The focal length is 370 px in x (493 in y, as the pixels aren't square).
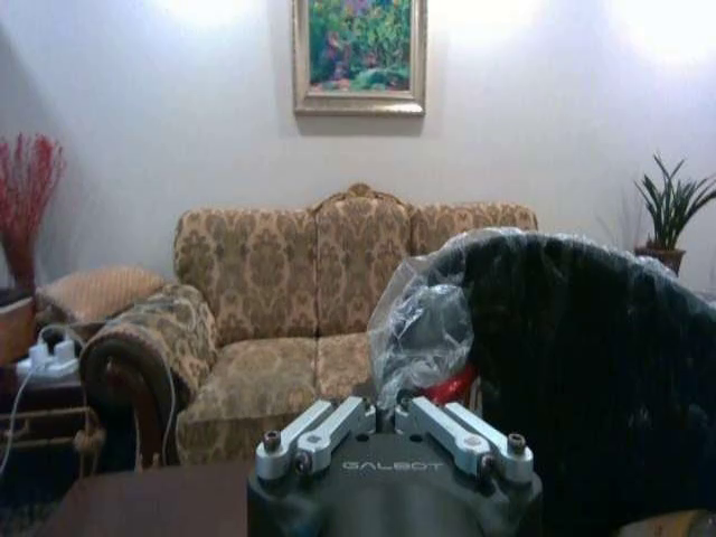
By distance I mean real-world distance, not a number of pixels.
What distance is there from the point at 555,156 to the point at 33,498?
9.947 ft

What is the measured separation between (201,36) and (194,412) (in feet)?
5.041

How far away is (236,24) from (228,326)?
125.0 centimetres

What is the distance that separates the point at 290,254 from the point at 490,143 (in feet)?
4.461

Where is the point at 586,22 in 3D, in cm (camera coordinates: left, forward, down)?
(-142.7, 227.3, -116.7)

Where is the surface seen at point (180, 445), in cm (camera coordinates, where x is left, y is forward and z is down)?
(66.4, 133.2, 48.7)

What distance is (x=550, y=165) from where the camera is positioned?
7.754 ft

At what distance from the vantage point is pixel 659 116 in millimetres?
2426

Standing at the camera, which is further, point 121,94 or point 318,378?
point 121,94

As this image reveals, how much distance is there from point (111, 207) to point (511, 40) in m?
2.478

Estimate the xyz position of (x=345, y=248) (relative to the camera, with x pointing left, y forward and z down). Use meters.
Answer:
(0.084, 1.953, -0.085)

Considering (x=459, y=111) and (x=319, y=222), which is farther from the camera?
(x=459, y=111)

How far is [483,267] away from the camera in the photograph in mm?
258

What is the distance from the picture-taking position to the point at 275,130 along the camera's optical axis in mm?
2113

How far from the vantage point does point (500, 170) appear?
2.323 m

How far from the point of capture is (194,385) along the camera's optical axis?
1410 millimetres

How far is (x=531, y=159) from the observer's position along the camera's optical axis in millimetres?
2341

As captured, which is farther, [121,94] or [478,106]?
[478,106]

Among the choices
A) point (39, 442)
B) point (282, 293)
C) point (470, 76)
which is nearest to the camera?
point (39, 442)

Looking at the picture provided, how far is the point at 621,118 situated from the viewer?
7.839ft

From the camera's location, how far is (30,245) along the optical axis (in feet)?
6.219

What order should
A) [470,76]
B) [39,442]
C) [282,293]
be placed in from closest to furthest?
[39,442], [282,293], [470,76]

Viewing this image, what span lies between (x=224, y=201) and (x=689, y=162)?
3.123 m
